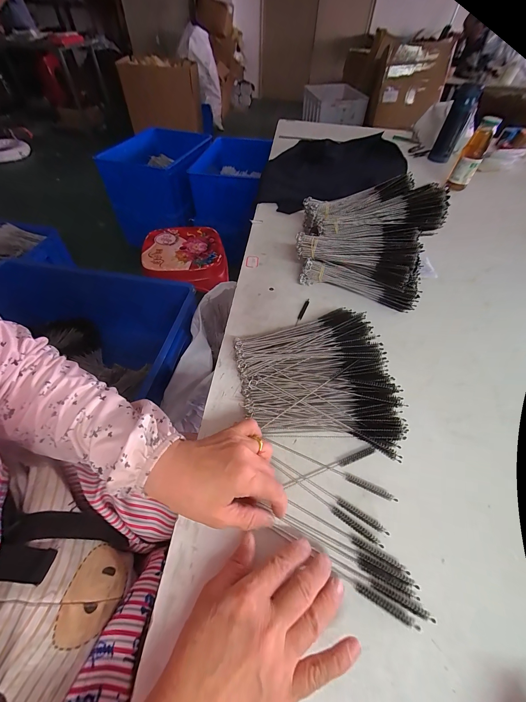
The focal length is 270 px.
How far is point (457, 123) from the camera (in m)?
0.827
